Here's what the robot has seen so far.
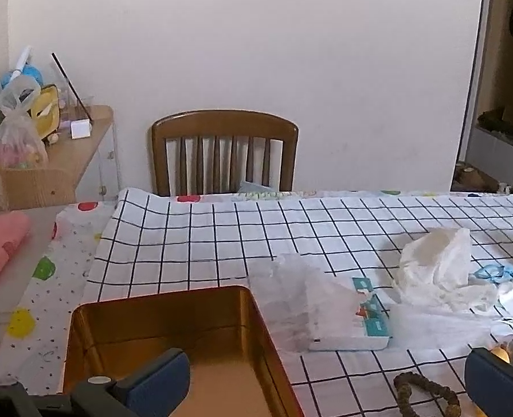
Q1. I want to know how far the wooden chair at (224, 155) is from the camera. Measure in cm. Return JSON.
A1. {"answer_cm": 136.4}

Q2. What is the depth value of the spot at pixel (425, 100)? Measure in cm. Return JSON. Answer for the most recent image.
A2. {"answer_cm": 145.8}

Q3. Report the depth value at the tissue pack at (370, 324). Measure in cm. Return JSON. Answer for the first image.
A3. {"answer_cm": 42.8}

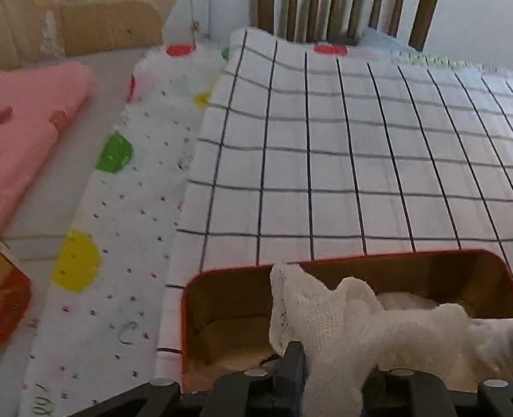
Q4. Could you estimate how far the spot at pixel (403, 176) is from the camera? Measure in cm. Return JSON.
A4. {"answer_cm": 35.3}

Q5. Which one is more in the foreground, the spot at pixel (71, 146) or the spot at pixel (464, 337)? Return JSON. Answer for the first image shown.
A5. {"answer": "spot at pixel (464, 337)"}

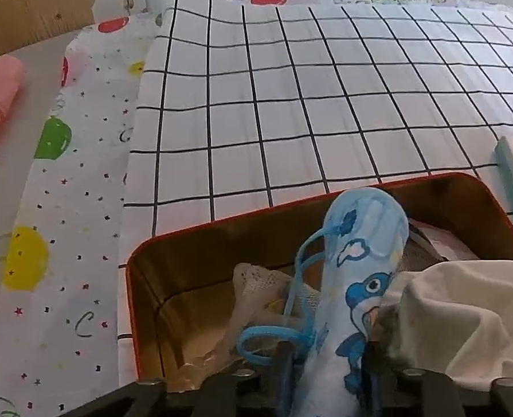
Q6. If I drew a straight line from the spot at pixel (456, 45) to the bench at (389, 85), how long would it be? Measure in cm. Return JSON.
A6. {"answer_cm": 12.5}

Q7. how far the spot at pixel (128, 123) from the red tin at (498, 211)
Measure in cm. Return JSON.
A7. {"answer_cm": 28.1}

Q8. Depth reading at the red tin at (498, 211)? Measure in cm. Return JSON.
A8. {"answer_cm": 18.9}

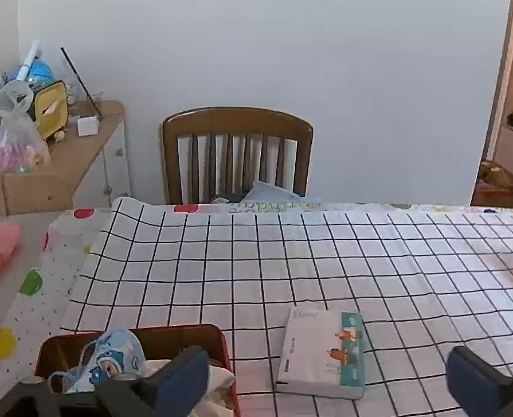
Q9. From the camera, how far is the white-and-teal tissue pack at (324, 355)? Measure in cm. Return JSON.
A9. {"answer_cm": 40.6}

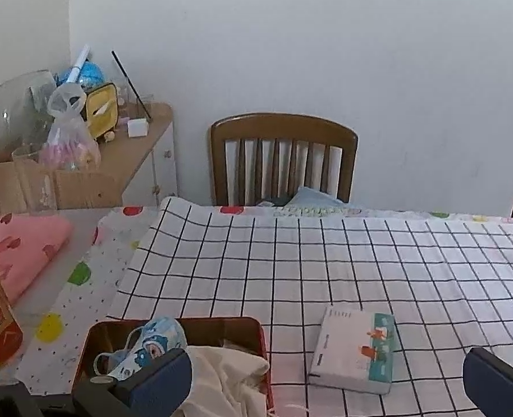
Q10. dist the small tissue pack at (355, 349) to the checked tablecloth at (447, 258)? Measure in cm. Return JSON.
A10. {"answer_cm": 28.3}

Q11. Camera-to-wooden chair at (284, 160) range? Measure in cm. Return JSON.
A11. {"answer_cm": 135.5}

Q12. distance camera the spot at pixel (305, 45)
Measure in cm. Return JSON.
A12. {"answer_cm": 125.6}

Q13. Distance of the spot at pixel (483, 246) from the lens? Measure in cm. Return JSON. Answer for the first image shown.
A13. {"answer_cm": 62.5}

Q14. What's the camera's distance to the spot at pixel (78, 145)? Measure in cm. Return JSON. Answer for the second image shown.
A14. {"answer_cm": 39.0}

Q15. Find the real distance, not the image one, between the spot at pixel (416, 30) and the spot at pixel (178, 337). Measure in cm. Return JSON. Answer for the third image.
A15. {"answer_cm": 39.4}

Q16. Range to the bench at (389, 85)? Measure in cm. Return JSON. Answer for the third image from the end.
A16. {"answer_cm": 35.5}

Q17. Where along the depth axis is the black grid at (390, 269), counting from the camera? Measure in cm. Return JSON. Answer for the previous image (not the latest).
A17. {"answer_cm": 57.9}

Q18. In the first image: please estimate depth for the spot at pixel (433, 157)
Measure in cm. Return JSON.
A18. {"answer_cm": 156.1}

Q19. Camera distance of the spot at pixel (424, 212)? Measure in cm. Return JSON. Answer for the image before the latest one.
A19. {"answer_cm": 73.7}

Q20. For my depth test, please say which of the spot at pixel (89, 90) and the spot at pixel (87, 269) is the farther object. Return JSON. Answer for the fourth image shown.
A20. {"answer": "spot at pixel (89, 90)"}

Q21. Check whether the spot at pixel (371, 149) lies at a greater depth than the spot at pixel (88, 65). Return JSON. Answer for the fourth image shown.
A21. {"answer": true}

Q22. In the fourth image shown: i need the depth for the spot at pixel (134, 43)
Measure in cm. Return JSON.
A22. {"answer_cm": 119.5}

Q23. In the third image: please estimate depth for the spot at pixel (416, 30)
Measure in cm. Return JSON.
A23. {"answer_cm": 42.0}

